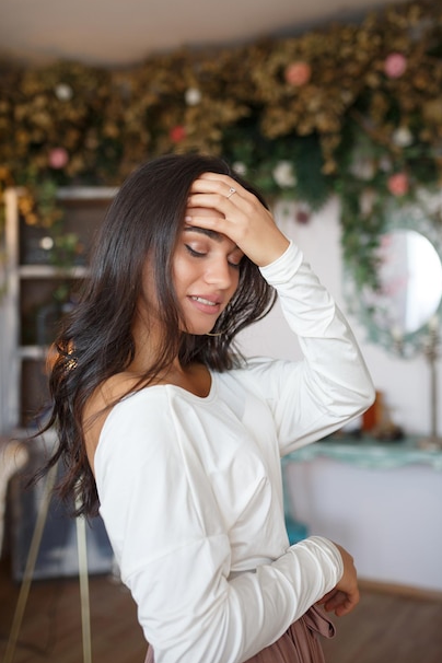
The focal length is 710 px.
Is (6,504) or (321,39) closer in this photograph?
(321,39)

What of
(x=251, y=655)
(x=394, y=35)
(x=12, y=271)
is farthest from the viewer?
(x=12, y=271)

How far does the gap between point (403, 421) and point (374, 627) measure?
3.25 ft

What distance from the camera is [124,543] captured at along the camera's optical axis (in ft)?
2.88

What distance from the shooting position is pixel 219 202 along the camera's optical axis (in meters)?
0.98

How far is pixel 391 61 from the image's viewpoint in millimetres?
3151

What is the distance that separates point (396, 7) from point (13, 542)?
10.4ft

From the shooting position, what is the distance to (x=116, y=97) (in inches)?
148

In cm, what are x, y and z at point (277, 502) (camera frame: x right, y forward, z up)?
(8, 105, -25)

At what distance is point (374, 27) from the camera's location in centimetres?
318

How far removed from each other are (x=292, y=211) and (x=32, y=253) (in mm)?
1432

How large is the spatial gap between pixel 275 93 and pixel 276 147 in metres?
0.28

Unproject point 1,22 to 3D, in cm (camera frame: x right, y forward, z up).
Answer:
(-103, 330, 145)

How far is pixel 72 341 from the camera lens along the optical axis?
1.07 meters

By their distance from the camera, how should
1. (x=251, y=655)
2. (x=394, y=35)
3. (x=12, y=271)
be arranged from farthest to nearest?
1. (x=12, y=271)
2. (x=394, y=35)
3. (x=251, y=655)

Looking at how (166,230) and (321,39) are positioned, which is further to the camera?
(321,39)

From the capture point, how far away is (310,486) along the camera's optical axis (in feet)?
12.3

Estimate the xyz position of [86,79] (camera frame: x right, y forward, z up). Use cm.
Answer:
(-71, 375, 134)

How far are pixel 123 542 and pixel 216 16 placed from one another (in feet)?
9.70

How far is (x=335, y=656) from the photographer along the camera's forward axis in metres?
2.77

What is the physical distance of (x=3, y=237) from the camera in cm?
406

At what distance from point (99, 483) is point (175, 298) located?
28 centimetres

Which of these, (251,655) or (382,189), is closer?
(251,655)
